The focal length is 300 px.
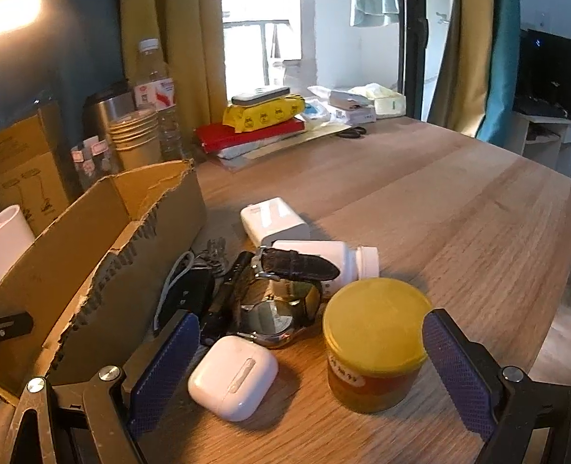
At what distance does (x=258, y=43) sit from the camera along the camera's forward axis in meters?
1.982

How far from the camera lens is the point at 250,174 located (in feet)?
1.373

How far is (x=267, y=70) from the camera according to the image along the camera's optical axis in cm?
213.5

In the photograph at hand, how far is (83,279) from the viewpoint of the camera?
26.2cm

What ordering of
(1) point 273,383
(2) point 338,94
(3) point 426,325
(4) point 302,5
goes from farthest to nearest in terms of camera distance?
(4) point 302,5 > (2) point 338,94 > (1) point 273,383 > (3) point 426,325

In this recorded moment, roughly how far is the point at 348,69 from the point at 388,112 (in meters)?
2.078

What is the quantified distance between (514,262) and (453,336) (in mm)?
212

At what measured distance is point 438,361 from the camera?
0.091 metres

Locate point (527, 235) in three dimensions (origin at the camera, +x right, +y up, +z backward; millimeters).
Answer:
(261, -6, -247)

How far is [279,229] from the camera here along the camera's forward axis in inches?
10.23

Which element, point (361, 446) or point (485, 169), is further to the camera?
point (485, 169)

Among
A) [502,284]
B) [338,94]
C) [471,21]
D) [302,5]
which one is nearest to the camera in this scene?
[502,284]

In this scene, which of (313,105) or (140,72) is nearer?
(140,72)

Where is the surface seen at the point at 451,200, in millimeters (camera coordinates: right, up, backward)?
(197, 37, -317)

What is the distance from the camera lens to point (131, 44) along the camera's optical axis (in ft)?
1.196

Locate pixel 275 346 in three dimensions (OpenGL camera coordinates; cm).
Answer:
(-0.8, -7.7, -19.2)

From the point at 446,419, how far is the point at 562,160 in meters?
1.820

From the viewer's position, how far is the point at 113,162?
0.351 metres

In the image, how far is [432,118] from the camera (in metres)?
1.013

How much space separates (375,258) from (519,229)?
8.01 inches

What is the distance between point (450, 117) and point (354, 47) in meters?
1.662

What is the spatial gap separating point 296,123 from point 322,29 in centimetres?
211.5

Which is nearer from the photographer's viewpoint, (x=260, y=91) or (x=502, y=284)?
(x=502, y=284)
